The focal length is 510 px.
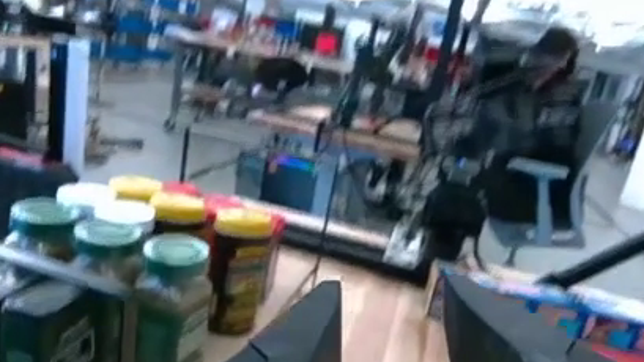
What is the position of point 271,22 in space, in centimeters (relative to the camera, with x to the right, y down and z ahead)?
(-40.8, -129.2, 427.8)

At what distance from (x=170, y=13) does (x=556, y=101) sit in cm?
431.6

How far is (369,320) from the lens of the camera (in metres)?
0.605

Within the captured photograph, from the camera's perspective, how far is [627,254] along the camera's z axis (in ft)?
2.074

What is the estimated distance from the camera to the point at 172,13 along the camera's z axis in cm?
440.2

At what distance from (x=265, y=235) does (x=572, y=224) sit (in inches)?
68.30

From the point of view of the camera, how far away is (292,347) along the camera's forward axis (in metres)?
0.071

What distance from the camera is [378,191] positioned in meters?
2.264

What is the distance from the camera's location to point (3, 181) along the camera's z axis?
2.516 meters

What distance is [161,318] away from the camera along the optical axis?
0.342m

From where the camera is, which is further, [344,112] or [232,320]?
[344,112]

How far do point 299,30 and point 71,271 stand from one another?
4.087 meters

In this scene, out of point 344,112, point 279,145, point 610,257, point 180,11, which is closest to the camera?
point 610,257

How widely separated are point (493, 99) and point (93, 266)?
44.5 cm

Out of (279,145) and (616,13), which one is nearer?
(279,145)

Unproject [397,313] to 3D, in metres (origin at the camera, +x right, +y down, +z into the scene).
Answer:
(0.096, 0.169, 0.635)

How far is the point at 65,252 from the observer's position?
1.182 feet

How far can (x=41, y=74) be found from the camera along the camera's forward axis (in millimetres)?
3278

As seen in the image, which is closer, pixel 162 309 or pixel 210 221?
pixel 162 309

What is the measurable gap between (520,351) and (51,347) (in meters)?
0.311

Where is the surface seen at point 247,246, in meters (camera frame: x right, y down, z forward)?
(-0.062, 0.055, 0.431)

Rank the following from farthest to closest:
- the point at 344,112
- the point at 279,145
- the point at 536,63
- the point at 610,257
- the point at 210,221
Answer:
the point at 279,145, the point at 344,112, the point at 610,257, the point at 536,63, the point at 210,221

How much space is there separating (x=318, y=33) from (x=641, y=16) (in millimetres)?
2356
